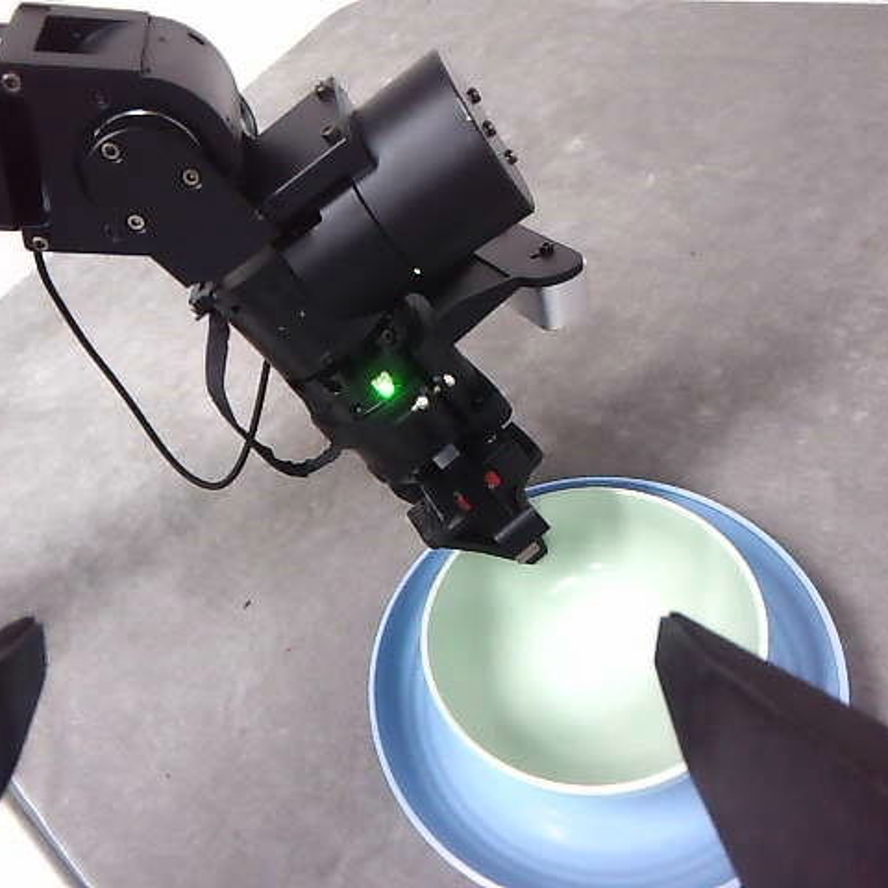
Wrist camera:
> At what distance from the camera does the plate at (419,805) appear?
about 35.6 centimetres
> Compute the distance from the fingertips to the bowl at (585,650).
about 29.5 centimetres
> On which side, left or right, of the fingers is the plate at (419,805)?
right
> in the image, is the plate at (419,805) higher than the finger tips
no
